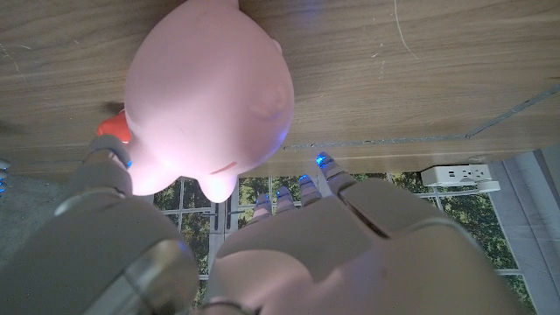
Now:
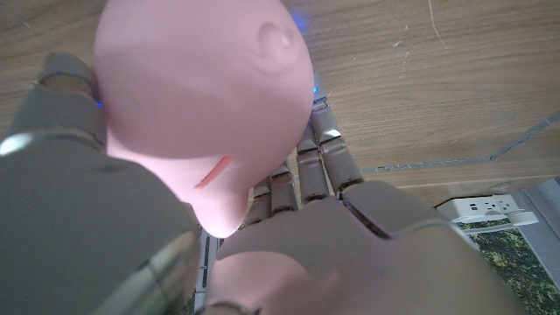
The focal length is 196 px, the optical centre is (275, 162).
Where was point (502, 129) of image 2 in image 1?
[474, 116]
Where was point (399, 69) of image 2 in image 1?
[378, 73]
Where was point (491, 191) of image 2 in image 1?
[469, 161]
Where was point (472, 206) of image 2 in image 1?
[451, 173]
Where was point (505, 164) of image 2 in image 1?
[480, 141]
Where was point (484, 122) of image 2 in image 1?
[457, 111]
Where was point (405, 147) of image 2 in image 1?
[387, 126]
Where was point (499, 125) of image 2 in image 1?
[470, 113]
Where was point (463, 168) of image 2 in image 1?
[441, 143]
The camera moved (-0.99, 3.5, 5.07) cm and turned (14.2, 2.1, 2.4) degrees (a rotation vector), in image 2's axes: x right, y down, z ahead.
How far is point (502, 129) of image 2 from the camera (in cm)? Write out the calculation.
Same point in image 1: (474, 116)
Lens distortion: small
With the camera's turn undone = (474, 116) rotated by (-14.2, -2.1, -2.4) degrees = (453, 159)
Parallax in x = 453 - 502 = -49 px
Pixels from centre = 453 - 275 = 178 px
Depth = (focal length * move right - pixels from centre * move ahead) / parallax = (196 * (-0.99) - 178 * 5.07) / (-49) = (-194.04 - 902.46) / (-49) = -1096.5 / (-49) = 22.4 cm
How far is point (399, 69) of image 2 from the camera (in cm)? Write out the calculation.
Same point in image 1: (378, 73)
Lens distortion: small, but non-square pixels can throw off triangulation
Depth by eye ~ 15.9 cm
